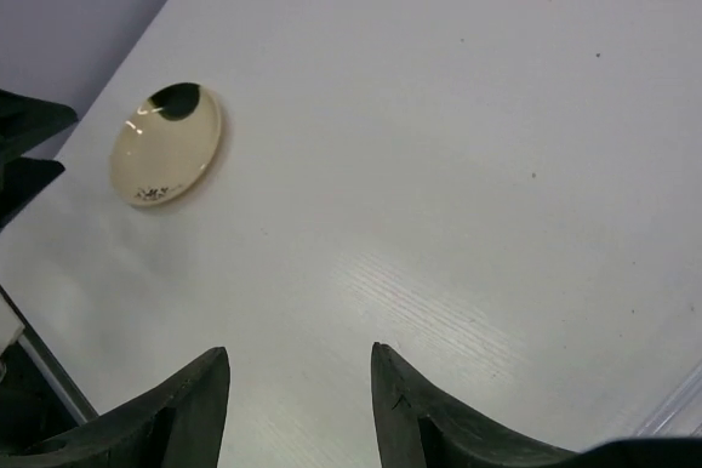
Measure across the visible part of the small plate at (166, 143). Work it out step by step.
Real span ≈ 15.3 cm
Opposite edges: (118, 193), (215, 96)
Span in pixels = √((215 − 118)² + (193 − 96)²) = 137 px
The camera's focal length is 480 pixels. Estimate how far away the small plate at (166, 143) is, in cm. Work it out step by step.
Depth = focal length × real span / span in pixels = 480 × 15.3 / 137 = 53.6 cm
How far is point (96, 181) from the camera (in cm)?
57.3
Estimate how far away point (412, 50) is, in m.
0.438
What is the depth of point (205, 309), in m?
0.449
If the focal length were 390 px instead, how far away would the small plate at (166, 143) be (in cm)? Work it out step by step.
Depth = focal length × real span / span in pixels = 390 × 15.3 / 137 = 43.6 cm
